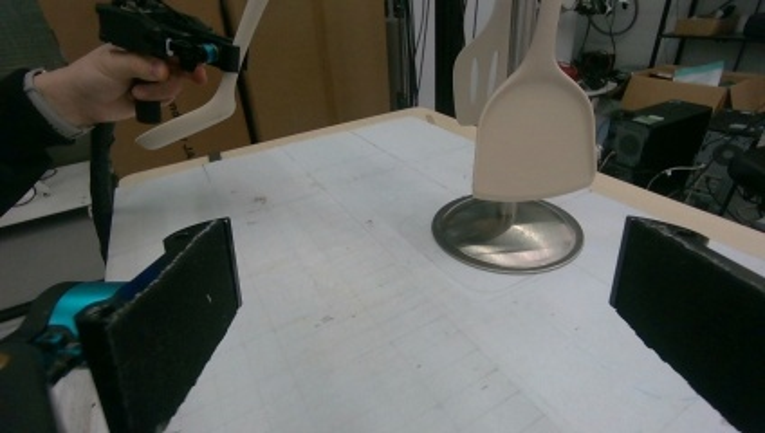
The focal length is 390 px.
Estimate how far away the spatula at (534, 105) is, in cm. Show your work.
True span ≈ 12.5 cm
Edges: (534, 31), (534, 199)
Apparent span = 199 - 31 = 168 px
Distance from the camera = focal length · true span / apparent span = 390 · 12.5 / 168 = 29.0 cm
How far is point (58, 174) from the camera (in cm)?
215.1
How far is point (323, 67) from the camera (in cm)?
192.1
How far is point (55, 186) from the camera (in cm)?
200.3
